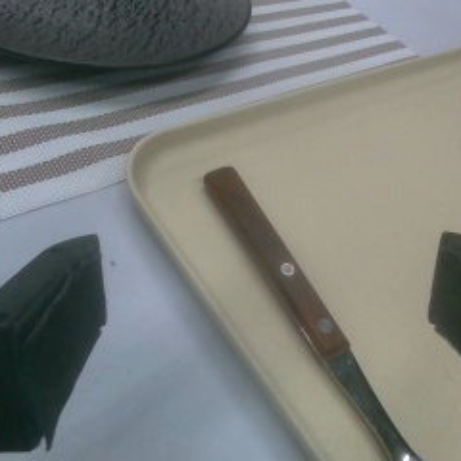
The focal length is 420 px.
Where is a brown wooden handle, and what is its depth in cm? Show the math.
Pixel: (227, 189)
Edges: (215, 171), (336, 353)
Size in pixels = sqrt((336 - 215)^2 + (353 - 171)^2) = 219 px
Actual size ≈ 9.6 cm
Depth = focal length * actual size / size in pixels = 420 * 9.6 / 219 = 18.4 cm
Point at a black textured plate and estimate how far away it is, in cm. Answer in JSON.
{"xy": [114, 33], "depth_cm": 25.9}
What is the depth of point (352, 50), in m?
0.326
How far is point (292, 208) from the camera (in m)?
0.207
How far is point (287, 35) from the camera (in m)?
0.320
